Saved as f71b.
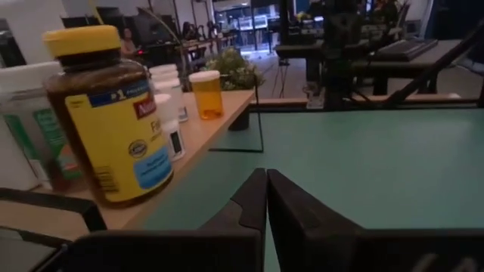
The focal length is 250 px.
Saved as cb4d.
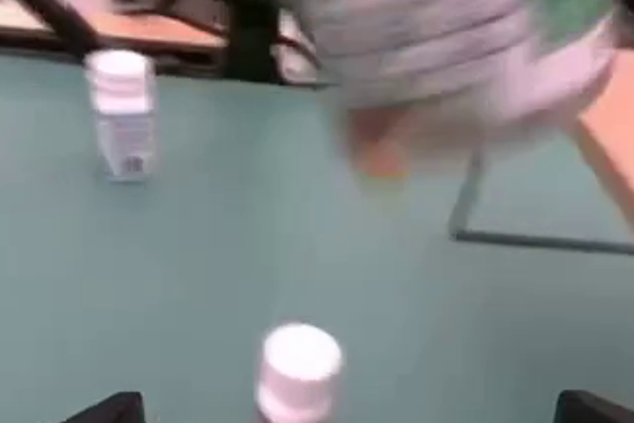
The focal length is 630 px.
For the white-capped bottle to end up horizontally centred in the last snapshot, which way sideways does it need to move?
right
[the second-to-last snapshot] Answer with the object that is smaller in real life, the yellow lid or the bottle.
yellow lid
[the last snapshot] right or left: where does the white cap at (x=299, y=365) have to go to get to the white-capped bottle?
left
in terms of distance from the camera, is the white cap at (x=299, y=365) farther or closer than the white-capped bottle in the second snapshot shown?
closer
